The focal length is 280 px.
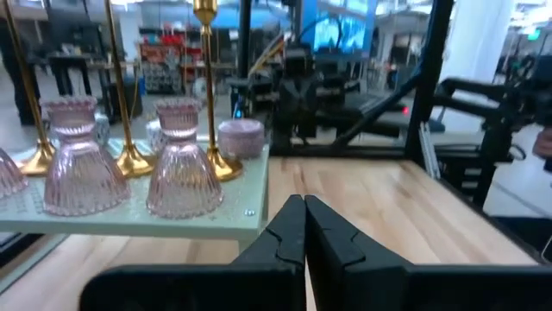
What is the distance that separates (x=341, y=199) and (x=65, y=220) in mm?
394

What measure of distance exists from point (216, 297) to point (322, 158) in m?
0.629

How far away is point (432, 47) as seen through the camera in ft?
2.133

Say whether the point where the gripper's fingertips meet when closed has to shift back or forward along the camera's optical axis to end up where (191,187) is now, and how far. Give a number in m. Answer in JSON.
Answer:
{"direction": "forward", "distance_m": 0.118}

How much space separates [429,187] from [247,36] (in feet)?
2.832

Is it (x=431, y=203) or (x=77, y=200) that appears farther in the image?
(x=431, y=203)

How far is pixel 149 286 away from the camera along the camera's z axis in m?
0.036

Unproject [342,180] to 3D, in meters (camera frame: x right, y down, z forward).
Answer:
(0.130, 0.044, 0.560)

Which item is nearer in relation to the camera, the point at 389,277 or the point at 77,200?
the point at 389,277

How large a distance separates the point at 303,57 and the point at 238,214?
1.625 ft

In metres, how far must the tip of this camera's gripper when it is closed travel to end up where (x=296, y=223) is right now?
0.030

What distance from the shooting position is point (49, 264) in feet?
1.120

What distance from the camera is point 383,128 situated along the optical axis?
745mm

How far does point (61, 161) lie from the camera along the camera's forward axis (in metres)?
0.225

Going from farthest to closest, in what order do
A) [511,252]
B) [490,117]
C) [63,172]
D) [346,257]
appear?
[490,117], [511,252], [63,172], [346,257]

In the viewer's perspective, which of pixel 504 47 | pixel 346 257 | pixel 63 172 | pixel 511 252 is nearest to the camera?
pixel 346 257

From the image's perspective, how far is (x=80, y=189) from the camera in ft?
0.738

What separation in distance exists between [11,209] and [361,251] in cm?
28.8

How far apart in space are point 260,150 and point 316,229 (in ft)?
0.873

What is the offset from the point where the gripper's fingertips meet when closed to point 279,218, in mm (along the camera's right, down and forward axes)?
(-10, -1, -26)

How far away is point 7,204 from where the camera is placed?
0.231m

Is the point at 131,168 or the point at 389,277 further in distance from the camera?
the point at 131,168

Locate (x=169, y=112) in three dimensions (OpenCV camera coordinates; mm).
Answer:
(-89, -37, 228)

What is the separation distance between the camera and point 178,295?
0.036 metres

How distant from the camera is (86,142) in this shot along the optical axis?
23.5cm

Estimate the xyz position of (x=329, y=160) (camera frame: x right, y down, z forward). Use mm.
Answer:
(119, 5, 645)

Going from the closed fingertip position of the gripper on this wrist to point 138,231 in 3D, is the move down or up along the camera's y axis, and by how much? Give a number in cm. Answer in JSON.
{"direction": "down", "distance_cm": 3.9}
